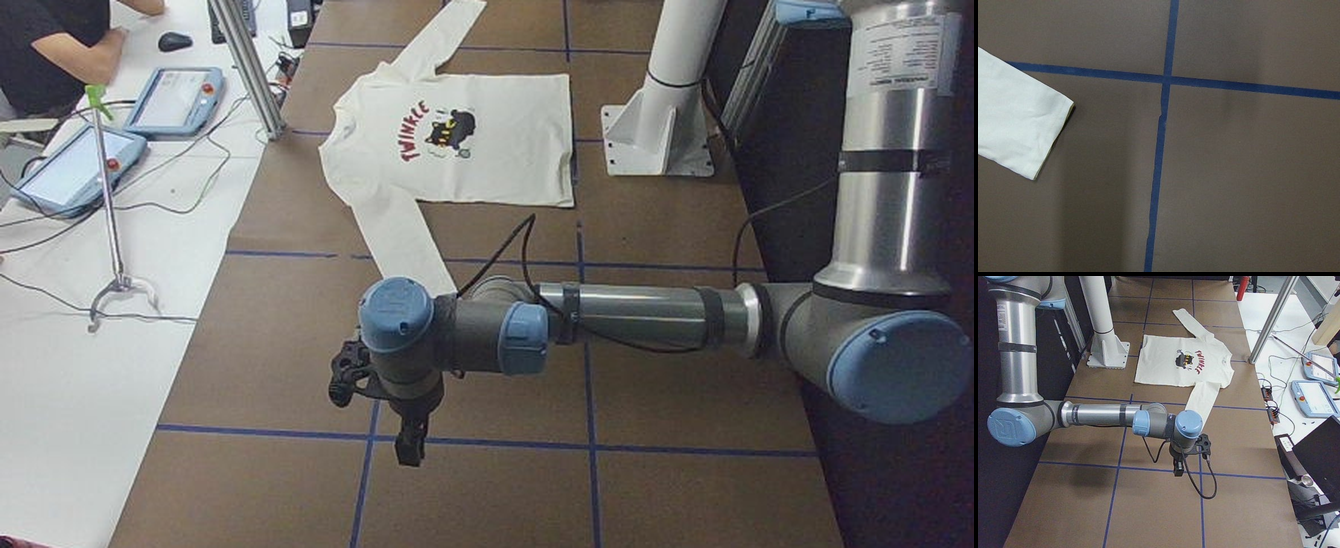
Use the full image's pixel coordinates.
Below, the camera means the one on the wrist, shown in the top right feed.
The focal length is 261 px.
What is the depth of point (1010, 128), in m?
0.334
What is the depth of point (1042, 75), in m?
0.329
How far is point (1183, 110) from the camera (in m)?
0.325
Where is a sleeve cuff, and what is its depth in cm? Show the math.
Position in the image: (1017, 129)
Edge pixels: (983, 156), (1027, 75)
Size in the image = sqrt((1027 - 983)**2 + (156 - 75)**2) = 92 px
Real size ~ 12.0 cm
Distance from the camera = focal length * real size / size in the image = 261 * 12.0 / 92 = 34.0 cm
